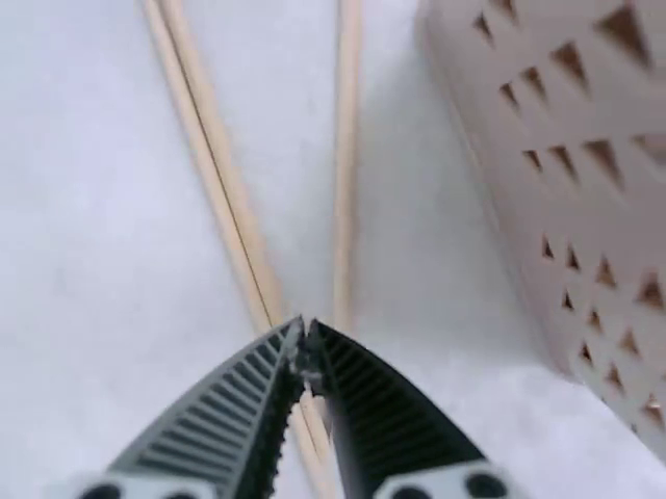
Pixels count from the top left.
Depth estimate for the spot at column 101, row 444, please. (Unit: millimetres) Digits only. 184
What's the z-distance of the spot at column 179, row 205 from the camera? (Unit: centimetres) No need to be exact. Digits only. 17
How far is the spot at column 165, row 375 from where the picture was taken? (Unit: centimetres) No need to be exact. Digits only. 18
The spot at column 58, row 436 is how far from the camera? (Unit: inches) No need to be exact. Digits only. 7
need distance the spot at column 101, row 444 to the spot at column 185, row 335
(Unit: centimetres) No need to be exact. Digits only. 6
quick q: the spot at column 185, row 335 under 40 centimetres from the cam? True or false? true
